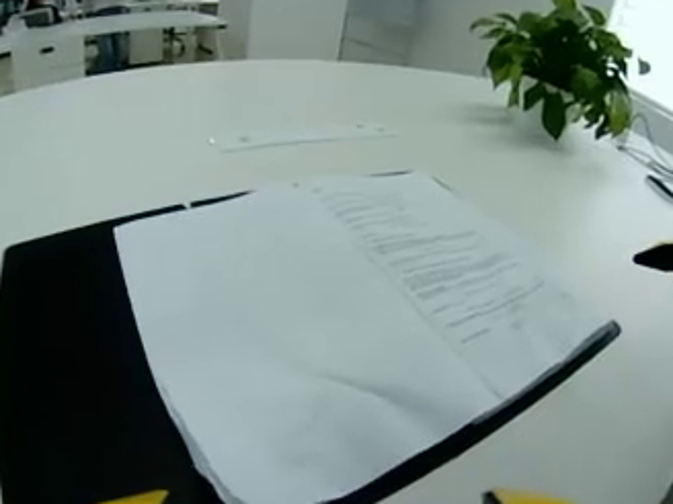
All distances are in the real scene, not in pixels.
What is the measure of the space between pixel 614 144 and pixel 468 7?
195.5 centimetres

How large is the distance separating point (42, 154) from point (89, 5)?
419.6 centimetres

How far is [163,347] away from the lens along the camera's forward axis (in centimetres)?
25.6

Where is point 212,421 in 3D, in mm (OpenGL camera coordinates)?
(-69, -92, -218)

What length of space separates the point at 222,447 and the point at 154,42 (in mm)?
5144

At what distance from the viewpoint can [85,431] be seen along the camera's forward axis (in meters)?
0.197

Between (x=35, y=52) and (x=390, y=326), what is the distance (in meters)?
2.315

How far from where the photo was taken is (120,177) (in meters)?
0.444

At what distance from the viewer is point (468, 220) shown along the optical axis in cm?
45.0

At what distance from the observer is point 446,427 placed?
0.756 feet

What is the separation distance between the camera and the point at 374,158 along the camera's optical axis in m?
0.569

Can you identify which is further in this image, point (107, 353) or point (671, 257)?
point (671, 257)

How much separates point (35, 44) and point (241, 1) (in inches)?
55.71

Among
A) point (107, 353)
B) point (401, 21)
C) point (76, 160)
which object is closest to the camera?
point (107, 353)

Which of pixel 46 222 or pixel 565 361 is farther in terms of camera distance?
pixel 46 222

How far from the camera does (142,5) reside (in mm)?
3753

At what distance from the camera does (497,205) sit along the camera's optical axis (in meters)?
0.516

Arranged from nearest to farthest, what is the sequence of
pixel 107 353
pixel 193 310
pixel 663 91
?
1. pixel 107 353
2. pixel 193 310
3. pixel 663 91

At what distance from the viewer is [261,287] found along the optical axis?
1.033ft

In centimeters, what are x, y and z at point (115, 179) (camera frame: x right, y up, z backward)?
(-24.5, 8.7, -43.7)

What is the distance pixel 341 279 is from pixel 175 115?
46.3 centimetres

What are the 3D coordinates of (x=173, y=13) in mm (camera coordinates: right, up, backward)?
(-1101, 1687, -2517)
